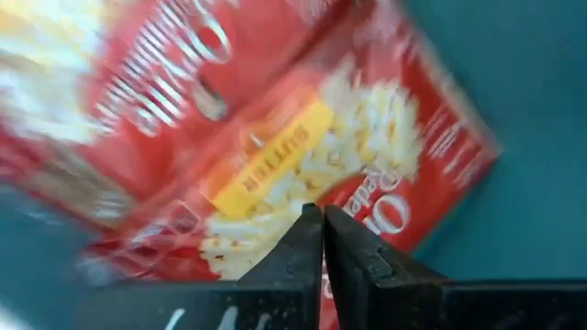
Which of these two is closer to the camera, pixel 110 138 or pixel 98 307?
pixel 98 307

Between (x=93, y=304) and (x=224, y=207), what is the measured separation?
89mm

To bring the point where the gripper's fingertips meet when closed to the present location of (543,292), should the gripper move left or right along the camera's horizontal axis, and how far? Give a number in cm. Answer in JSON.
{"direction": "right", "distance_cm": 1.9}

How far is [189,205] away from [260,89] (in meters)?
0.06

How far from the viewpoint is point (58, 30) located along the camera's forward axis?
0.10 metres

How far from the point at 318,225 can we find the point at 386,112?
71 mm

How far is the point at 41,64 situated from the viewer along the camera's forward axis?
0.343ft

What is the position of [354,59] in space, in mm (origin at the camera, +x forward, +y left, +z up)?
(131, -26, 48)

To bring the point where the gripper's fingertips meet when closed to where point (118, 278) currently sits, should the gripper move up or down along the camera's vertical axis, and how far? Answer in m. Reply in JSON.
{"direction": "down", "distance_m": 0.024}

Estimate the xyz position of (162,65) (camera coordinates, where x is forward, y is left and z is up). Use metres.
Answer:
(0.115, 0.052, 0.040)

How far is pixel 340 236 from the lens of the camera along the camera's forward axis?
7.8 cm

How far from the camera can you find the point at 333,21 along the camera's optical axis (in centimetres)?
12.9

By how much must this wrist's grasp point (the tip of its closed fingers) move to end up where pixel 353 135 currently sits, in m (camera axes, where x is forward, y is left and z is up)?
(0.021, -0.015, 0.033)

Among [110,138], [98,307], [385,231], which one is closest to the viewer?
[98,307]

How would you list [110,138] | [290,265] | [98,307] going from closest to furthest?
[98,307], [290,265], [110,138]

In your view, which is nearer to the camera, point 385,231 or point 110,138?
point 110,138

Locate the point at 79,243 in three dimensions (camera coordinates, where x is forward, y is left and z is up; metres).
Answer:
(0.114, 0.084, -0.029)

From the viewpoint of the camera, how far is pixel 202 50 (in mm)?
118

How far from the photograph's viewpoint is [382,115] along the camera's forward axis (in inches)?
5.17

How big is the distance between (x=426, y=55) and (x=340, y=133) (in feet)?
0.18

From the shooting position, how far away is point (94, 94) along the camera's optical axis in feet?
0.36

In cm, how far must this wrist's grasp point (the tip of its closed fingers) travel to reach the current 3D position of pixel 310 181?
2.4

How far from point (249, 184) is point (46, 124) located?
77mm

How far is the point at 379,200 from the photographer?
13.2 cm

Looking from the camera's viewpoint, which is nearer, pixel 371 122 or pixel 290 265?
pixel 290 265

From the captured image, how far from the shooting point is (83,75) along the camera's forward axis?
0.11m

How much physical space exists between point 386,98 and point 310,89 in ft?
0.11
